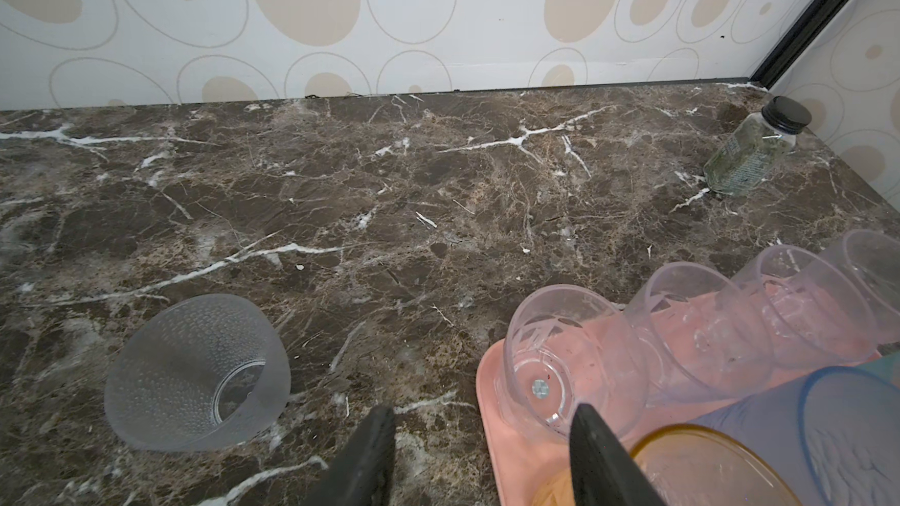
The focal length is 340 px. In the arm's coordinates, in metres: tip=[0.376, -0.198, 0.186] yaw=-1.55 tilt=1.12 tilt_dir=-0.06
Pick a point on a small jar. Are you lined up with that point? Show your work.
Small jar: at (762, 140)
Going straight down, the gripper lands at: (435, 478)
Error right in the image: about 0.325 m
Error up in the image: about 0.275 m
Image right, in the arm's axes = (cos(yaw), sin(yaw)) = (cos(-1.55), sin(-1.55)) = (0.021, -1.000)
Image up, in the arm's axes = (-sin(yaw), cos(yaw)) = (1.000, 0.021)
Move = error right * image right + error up * image up = 0.325 * (0.021, -1.000) + 0.275 * (1.000, 0.021) = (0.282, -0.319) m
Target = tip + move = (0.376, -0.198) + (0.282, -0.319) = (0.658, -0.517) m
Distance to move = sqrt(0.282^2 + (-0.319)^2) = 0.426 m
Lined up (within 0.02 m)? 0.426 >= 0.02, so no
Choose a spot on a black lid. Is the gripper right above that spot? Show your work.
Black lid: at (789, 117)
Going straight down, the gripper lands at: (435, 478)
Error right in the image: about 0.332 m
Error up in the image: about 0.277 m
Image right, in the arm's axes = (cos(yaw), sin(yaw)) = (cos(-1.55), sin(-1.55)) = (0.021, -1.000)
Image up, in the arm's axes = (-sin(yaw), cos(yaw)) = (1.000, 0.021)
Move = error right * image right + error up * image up = 0.332 * (0.021, -1.000) + 0.277 * (1.000, 0.021) = (0.284, -0.326) m
Target = tip + move = (0.376, -0.198) + (0.284, -0.326) = (0.660, -0.524) m
Distance to move = sqrt(0.284^2 + (-0.326)^2) = 0.432 m
Lined up (within 0.02 m)? 0.432 >= 0.02, so no
